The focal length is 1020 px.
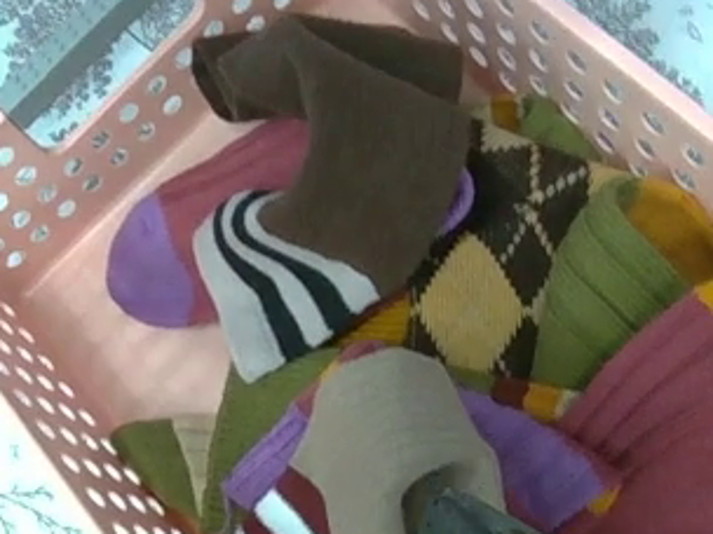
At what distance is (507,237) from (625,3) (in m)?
0.116

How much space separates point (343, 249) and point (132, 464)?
11.7 centimetres

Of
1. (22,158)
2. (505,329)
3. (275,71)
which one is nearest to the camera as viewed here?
(275,71)

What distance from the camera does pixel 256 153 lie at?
0.365 m

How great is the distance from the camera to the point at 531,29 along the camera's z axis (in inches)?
13.08

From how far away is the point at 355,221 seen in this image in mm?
303

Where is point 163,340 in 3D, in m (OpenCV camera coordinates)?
(-0.077, 0.029, 0.394)

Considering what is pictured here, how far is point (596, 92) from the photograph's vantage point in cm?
32.8

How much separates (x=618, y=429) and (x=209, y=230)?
5.82 inches

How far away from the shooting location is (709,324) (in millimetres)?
287

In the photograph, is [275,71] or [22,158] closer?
[275,71]

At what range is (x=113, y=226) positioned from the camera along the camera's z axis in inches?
16.46

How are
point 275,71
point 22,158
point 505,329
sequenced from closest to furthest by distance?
point 275,71, point 505,329, point 22,158

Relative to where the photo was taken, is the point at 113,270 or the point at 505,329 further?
the point at 113,270

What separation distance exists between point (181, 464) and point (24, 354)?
7.5 centimetres

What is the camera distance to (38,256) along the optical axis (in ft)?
1.336

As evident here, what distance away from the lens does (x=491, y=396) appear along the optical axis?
319 millimetres

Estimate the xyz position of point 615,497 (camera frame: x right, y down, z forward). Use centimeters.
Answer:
(7.3, 6.7, 30.4)

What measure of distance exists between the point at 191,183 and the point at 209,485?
4.47 inches

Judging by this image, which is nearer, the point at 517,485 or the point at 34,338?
the point at 517,485

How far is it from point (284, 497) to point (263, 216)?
89 millimetres

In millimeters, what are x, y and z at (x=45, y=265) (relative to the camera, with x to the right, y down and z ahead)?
(-130, -1, 413)

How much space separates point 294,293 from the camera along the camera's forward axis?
13.35 inches
